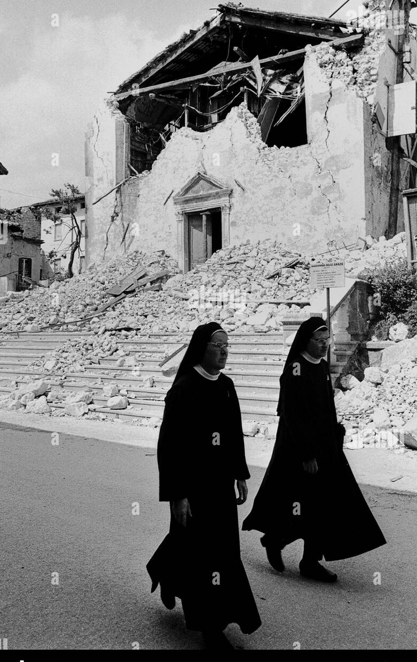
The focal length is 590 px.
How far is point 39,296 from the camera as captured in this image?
901 inches

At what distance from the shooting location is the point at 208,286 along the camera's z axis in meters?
18.1

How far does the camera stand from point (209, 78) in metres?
22.7

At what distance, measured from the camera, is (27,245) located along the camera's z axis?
3808 centimetres

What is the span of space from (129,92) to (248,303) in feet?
44.3

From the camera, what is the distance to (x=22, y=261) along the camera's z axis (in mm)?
37877

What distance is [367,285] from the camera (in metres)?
11.5

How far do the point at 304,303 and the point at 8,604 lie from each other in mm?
11741

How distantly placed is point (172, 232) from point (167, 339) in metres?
9.43

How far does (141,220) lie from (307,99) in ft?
26.2

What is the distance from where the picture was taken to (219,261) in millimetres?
19942

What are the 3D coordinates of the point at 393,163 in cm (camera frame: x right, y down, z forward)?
(613, -556, 1947)

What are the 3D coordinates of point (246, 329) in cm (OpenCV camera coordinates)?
(86, -4, 1333)

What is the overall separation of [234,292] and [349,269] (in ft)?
10.9

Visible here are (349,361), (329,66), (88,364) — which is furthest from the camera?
(329,66)

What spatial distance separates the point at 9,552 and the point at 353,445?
17.4 ft

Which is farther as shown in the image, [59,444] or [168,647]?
[59,444]

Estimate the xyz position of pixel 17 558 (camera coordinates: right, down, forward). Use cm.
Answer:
(-132, 157, 411)

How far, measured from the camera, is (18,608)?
333 centimetres

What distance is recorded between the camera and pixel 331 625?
319 cm

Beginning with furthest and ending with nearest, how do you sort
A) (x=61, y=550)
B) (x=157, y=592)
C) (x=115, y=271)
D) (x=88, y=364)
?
1. (x=115, y=271)
2. (x=88, y=364)
3. (x=61, y=550)
4. (x=157, y=592)

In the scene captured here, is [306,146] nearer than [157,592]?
No
